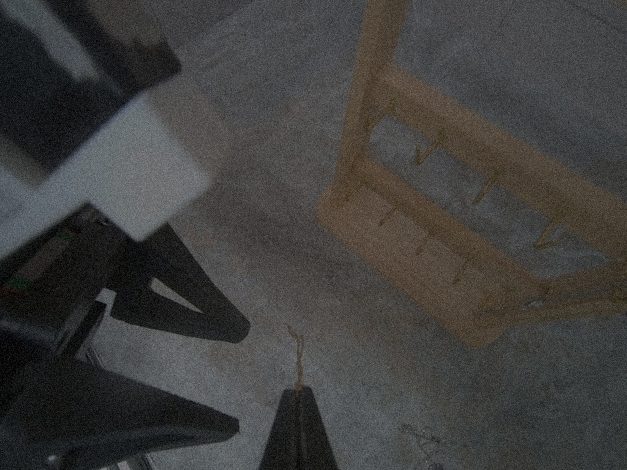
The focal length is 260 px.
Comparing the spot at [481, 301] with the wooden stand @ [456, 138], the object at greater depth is the spot at [481, 301].
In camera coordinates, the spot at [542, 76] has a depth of 46.1 cm.
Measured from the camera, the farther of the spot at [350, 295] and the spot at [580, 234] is the spot at [350, 295].
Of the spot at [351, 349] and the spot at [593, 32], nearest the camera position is the spot at [351, 349].
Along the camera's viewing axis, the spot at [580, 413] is 29.0 cm out.
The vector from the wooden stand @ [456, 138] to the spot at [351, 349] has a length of 22.4 cm.
